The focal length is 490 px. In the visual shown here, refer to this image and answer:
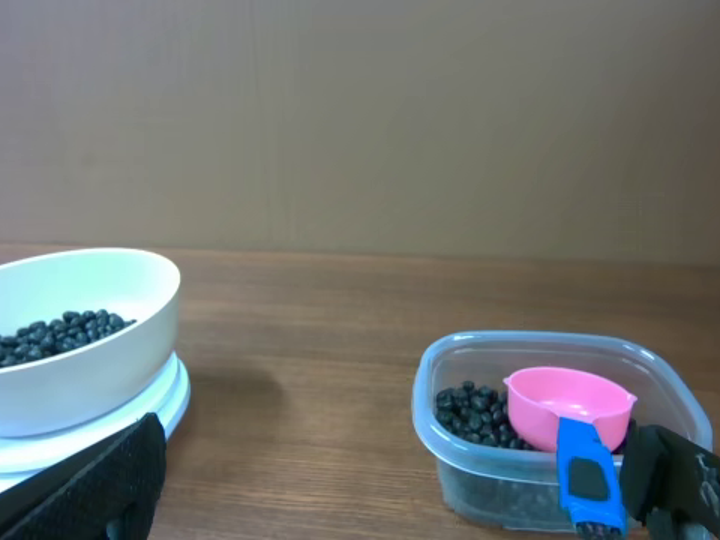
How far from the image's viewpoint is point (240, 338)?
47.2 centimetres

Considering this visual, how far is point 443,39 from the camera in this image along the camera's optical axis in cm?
51.9

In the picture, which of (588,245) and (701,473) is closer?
(701,473)

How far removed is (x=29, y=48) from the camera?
0.601 m

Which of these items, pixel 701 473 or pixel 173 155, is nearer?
pixel 701 473

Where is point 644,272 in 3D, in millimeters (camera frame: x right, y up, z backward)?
(349, -3, -566)

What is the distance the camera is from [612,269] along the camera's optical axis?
0.573 meters

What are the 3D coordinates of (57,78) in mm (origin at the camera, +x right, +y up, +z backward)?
(-360, 229, -610)

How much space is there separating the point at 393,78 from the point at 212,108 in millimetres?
220

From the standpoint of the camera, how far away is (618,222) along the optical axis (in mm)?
572

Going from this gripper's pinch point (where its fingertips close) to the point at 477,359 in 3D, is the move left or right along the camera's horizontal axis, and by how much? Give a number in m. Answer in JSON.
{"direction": "right", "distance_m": 0.073}

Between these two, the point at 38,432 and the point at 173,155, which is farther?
the point at 173,155

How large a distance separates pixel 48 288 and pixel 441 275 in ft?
1.262

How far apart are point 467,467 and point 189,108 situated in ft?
1.741

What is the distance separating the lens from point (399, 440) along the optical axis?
1.127 feet

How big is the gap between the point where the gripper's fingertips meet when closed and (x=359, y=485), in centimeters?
24.0

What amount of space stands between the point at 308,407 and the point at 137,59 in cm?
46.1

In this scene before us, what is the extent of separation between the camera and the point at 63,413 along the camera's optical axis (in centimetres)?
29.7

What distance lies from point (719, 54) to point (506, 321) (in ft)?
1.192

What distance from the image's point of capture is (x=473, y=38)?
0.513 meters

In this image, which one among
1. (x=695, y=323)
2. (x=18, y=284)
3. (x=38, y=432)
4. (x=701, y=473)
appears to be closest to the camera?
(x=701, y=473)

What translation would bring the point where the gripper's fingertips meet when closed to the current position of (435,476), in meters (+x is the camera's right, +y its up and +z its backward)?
(0.042, -0.100, -0.218)

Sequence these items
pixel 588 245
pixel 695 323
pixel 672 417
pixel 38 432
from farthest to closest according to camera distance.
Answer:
1. pixel 588 245
2. pixel 695 323
3. pixel 38 432
4. pixel 672 417

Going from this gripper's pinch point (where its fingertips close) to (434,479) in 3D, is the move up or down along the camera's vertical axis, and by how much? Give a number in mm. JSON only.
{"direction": "down", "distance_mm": 101}

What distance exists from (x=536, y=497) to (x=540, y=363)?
0.323ft

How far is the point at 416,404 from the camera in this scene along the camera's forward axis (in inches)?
10.76

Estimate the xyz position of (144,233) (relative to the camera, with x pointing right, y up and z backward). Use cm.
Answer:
(-28.9, 5.0, -68.4)
